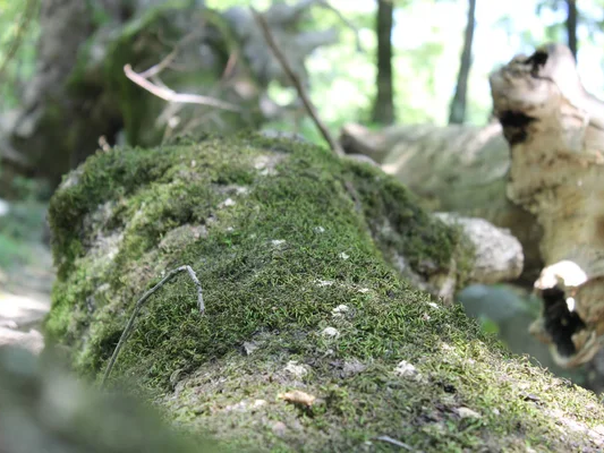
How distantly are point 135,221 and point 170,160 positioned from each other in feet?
1.53

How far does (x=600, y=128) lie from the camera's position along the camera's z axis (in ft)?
12.8

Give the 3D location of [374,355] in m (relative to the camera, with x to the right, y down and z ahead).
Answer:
(0.21, 0.38, 1.74)

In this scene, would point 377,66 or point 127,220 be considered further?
point 377,66

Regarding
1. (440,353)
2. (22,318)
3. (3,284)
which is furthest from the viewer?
(3,284)

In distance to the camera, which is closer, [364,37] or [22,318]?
[22,318]

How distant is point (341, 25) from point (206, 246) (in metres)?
12.7

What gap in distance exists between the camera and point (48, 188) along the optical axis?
11.2m

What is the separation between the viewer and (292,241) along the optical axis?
2.50 metres

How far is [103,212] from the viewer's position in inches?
130

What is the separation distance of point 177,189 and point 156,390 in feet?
4.67

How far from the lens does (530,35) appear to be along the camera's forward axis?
10.2 metres

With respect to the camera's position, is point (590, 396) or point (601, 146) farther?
point (601, 146)

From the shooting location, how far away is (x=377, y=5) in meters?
10.0

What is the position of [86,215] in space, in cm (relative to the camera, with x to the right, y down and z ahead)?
(-121, -6, 337)

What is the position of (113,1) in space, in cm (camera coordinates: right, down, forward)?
(-334, -400, 1061)

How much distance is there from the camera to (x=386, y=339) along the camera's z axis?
5.95 feet

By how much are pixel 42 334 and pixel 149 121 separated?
584 cm

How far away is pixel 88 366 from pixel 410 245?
2015mm

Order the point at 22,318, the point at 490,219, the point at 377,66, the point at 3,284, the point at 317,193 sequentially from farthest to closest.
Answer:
the point at 377,66, the point at 3,284, the point at 490,219, the point at 22,318, the point at 317,193

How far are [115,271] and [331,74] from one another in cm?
1704

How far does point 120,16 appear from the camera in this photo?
10.6 m

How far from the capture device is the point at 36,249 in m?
9.44
